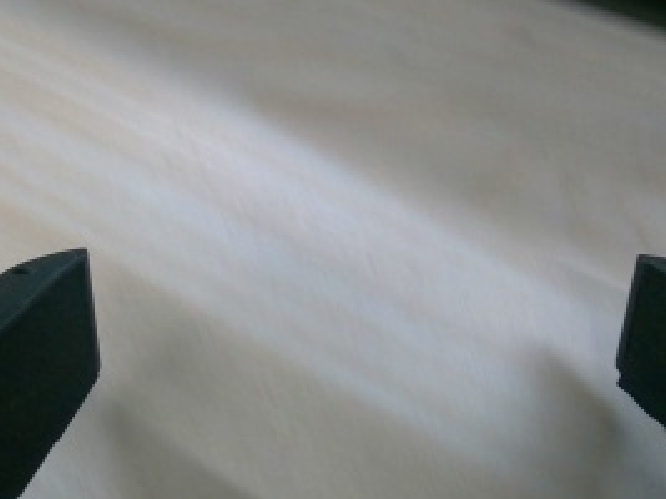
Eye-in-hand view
**I'm trying to tell which is farther from the camera, the spot at pixel (x=357, y=228) or the spot at pixel (x=26, y=308).**
the spot at pixel (x=357, y=228)

**I need to know if the spot at pixel (x=48, y=96) is closer than 200 mm to the camera.**
yep

**How far off is the spot at pixel (x=357, y=228) from the spot at pixel (x=48, y=96)? Measure in millimetres.**
88 mm

**Range to the spot at pixel (x=470, y=91)? Measure in millimetres.**
140 mm

